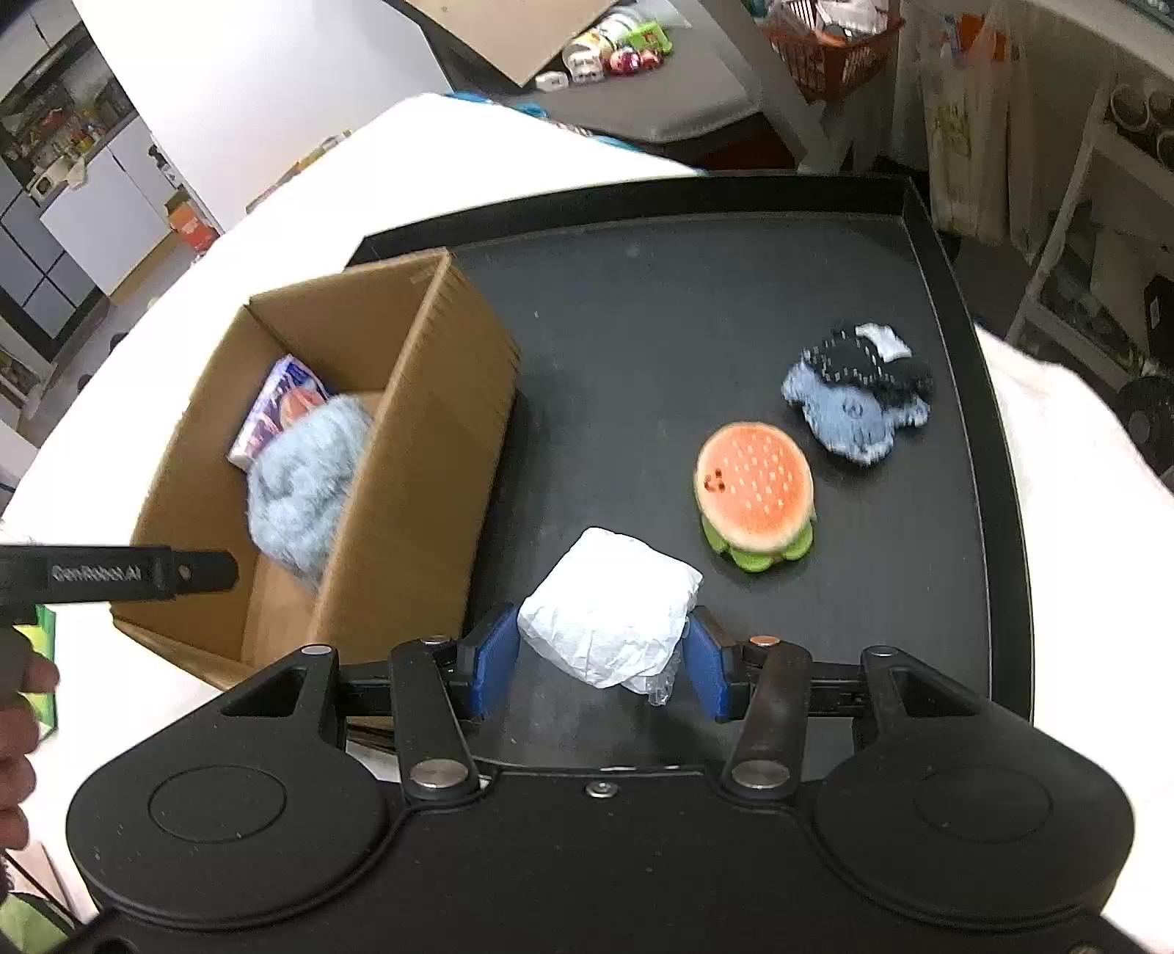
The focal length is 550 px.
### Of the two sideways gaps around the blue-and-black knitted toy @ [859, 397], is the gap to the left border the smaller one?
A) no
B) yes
A) no

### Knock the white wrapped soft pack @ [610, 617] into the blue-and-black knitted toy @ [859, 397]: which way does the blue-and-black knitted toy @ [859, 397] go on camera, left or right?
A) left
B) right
B) right

